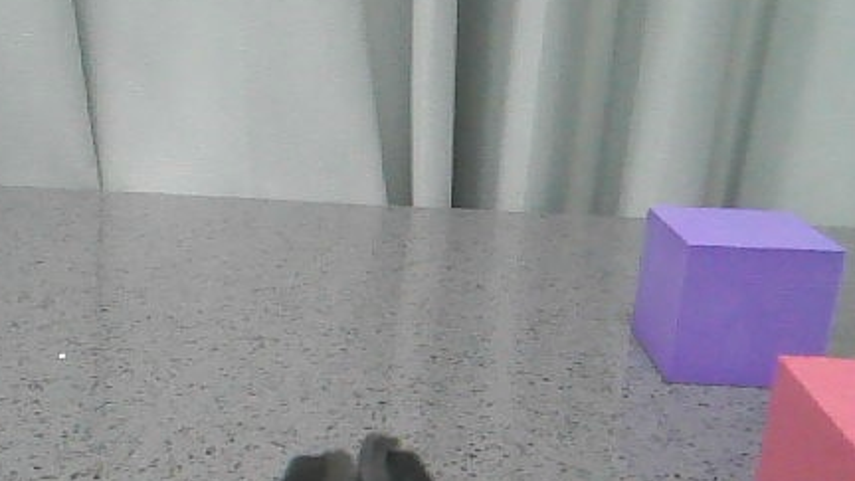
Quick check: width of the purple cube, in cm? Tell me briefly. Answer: Just about 7.9 centimeters.
